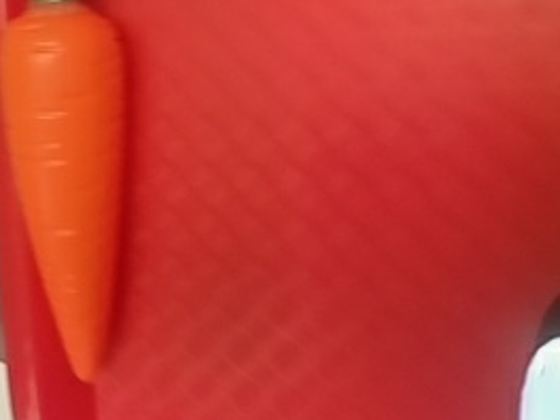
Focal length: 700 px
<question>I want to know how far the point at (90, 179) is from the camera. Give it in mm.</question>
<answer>168 mm, roughly.</answer>
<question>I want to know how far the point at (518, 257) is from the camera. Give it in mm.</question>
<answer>161 mm, roughly.</answer>
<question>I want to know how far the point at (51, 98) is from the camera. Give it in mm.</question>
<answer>159 mm, roughly.</answer>
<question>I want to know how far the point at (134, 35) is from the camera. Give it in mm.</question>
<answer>176 mm, roughly.</answer>
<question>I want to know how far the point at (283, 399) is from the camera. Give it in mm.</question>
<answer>189 mm, roughly.</answer>
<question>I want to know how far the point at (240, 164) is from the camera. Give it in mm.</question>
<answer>177 mm, roughly.</answer>
